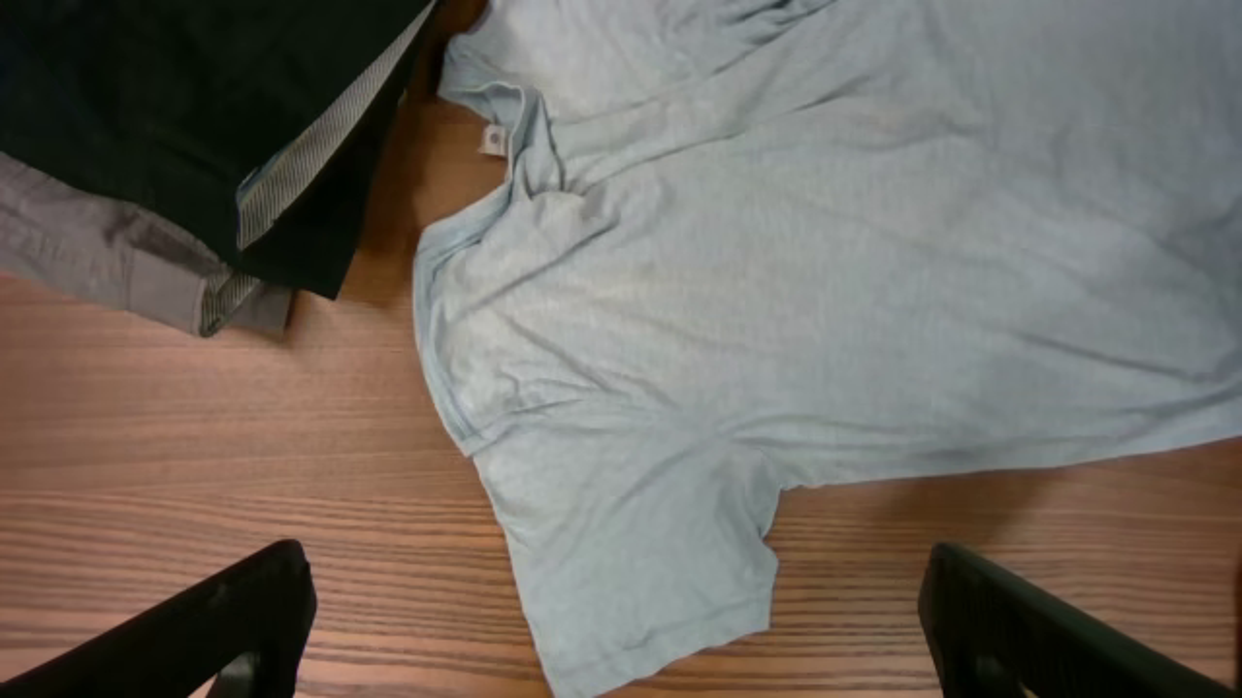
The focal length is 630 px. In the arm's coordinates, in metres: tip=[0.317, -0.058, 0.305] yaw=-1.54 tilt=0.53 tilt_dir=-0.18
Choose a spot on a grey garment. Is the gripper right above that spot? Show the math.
Grey garment: at (847, 253)
Going straight down, the gripper lands at: (561, 431)
Error right in the image ≈ 0.196 m
Error up in the image ≈ 0.124 m
Image right, in the arm's axes = (cos(yaw), sin(yaw)) = (cos(-1.54), sin(-1.54)) = (0.031, -1.000)
Image up, in the arm's axes = (-sin(yaw), cos(yaw)) = (1.000, 0.031)
Move = error right × image right + error up × image up = 0.196 × (0.031, -1.000) + 0.124 × (1.000, 0.031) = (0.130, -0.192) m
Goal = tip + move = (0.317, -0.058) + (0.130, -0.192) = (0.447, -0.250) m
Length of the move = √(0.130² + (-0.192)²) = 0.232 m
Lined up (within 0.02 m)? 0.232 ≥ 0.02, so no
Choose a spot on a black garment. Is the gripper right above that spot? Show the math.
Black garment: at (162, 90)
Going straight down, the gripper lands at: (561, 431)
Error right in the image ≈ -0.184 m
Error up in the image ≈ 0.160 m
Image right, in the arm's axes = (cos(yaw), sin(yaw)) = (cos(-1.54), sin(-1.54)) = (0.031, -1.000)
Image up, in the arm's axes = (-sin(yaw), cos(yaw)) = (1.000, 0.031)
Move = error right × image right + error up × image up = -0.184 × (0.031, -1.000) + 0.160 × (1.000, 0.031) = (0.154, 0.189) m
Goal = tip + move = (0.317, -0.058) + (0.154, 0.189) = (0.471, 0.131) m
Length of the move = √(0.154² + 0.189²) = 0.244 m
Lined up (within 0.02 m)? 0.244 ≥ 0.02, so no
